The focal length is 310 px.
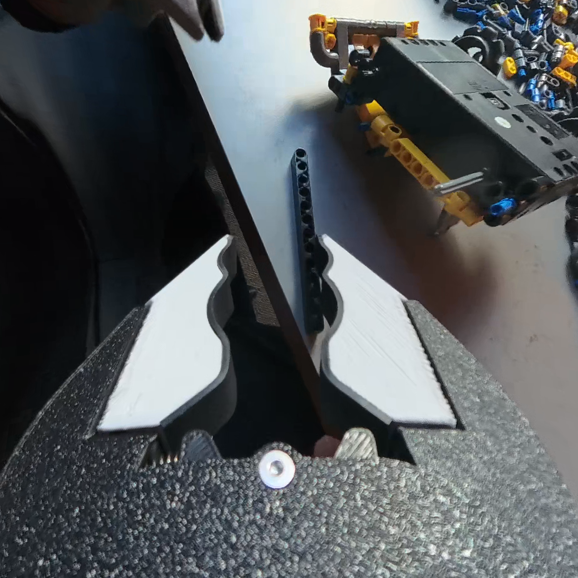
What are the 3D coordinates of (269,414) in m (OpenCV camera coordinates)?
(-0.015, 0.092, 0.237)

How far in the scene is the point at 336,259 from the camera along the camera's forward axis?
117 mm

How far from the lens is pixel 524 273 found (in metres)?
0.20

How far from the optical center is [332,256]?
0.12 metres

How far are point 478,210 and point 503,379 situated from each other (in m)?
0.11

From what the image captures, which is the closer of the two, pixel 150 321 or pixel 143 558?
pixel 143 558

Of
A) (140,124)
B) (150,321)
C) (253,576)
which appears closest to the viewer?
(253,576)

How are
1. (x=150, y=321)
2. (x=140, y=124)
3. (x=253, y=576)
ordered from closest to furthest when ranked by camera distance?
(x=253, y=576)
(x=150, y=321)
(x=140, y=124)

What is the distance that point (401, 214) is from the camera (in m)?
0.19

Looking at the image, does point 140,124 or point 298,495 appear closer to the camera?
point 298,495

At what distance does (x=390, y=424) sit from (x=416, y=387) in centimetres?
1.2

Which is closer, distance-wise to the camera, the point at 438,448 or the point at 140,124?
the point at 438,448

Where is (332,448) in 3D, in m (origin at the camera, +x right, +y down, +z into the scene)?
(0.013, 0.049, 0.099)

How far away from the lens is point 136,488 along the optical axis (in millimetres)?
50

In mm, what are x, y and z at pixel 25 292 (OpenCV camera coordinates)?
(-151, 1, 172)

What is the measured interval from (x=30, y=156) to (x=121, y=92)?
97mm

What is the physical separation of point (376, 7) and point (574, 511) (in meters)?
0.30

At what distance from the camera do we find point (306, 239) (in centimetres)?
16.3

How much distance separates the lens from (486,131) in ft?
0.42

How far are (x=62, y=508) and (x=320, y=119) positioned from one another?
8.09 inches

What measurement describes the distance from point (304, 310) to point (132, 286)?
15.0cm

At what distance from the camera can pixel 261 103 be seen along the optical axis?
0.590 feet

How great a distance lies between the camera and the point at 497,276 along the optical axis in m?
0.20
